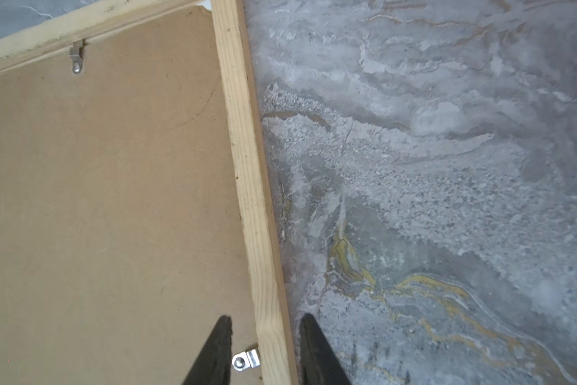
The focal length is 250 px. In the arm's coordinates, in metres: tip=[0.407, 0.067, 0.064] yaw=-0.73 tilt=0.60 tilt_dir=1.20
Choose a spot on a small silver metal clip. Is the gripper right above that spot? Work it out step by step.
Small silver metal clip: pixel (246, 360)
Where the gripper would land: (278, 297)
Offset right in the picture ~ -0.021 m
Offset up in the picture ~ -0.039 m
Picture right, in the arm's axes = (cos(yaw), sin(yaw)) = (cos(-0.73), sin(-0.73)) = (0.745, -0.667)
Picture up, in the arm's axes = (-sin(yaw), cos(yaw)) = (0.667, 0.745)
Move = offset right * picture right + offset up * picture up = -0.021 * (0.745, -0.667) + (-0.039) * (0.667, 0.745) = (-0.042, -0.015) m
New position = tip + move = (0.407, 0.067) + (-0.042, -0.015) = (0.365, 0.052) m
Distance to move = sqrt((-0.042)**2 + (-0.015)**2) = 0.045 m
Lined up (within 0.02 m)? 0.045 >= 0.02, so no
